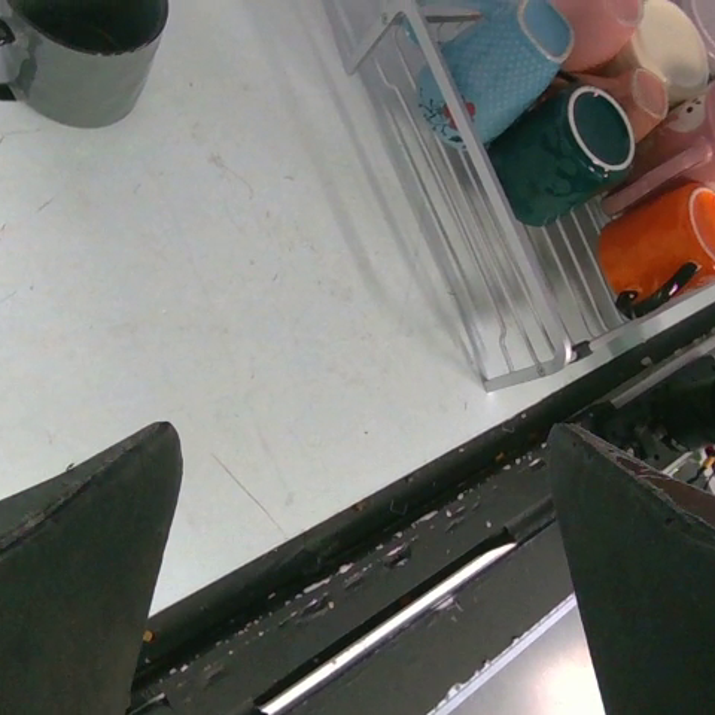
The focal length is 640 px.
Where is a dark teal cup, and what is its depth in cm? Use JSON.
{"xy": [562, 155], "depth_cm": 46.6}
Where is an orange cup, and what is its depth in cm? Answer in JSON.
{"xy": [672, 242], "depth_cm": 51.4}
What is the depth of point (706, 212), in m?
0.52
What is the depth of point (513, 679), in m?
0.48
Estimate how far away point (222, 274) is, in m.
0.45
